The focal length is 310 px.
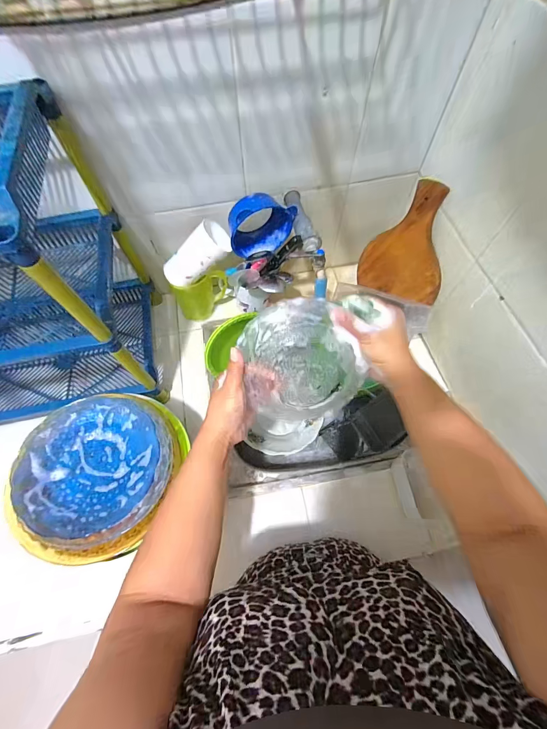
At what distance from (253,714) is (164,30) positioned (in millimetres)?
646

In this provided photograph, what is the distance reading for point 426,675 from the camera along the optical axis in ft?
0.713

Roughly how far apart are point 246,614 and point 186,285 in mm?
526

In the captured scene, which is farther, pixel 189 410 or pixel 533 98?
pixel 189 410

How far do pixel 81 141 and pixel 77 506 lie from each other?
51.2cm

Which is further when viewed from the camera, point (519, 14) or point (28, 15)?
point (519, 14)

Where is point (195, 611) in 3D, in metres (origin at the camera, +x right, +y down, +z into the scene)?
(-0.078, 0.248, 0.312)

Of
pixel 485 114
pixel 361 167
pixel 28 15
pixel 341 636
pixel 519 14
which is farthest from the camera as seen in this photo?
pixel 361 167

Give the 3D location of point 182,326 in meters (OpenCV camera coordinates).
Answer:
(-0.212, -0.088, 0.726)

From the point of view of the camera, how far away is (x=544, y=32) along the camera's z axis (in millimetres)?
351

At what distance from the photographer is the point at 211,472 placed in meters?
0.378

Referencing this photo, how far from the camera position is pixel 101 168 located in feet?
1.600

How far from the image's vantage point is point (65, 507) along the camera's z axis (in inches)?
16.15

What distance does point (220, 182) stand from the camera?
54.2 centimetres

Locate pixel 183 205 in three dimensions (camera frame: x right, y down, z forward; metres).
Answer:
(-0.163, -0.289, 0.565)

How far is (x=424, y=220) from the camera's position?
571 mm

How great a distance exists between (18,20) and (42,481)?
544 millimetres

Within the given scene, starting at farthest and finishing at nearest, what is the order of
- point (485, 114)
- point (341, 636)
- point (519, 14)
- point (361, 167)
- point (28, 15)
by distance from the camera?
1. point (361, 167)
2. point (485, 114)
3. point (519, 14)
4. point (28, 15)
5. point (341, 636)

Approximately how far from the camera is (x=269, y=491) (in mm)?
567

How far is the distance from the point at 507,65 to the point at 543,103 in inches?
3.58

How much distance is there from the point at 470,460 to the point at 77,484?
49.1cm

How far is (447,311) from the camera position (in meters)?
0.599

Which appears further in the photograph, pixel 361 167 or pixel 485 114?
pixel 361 167
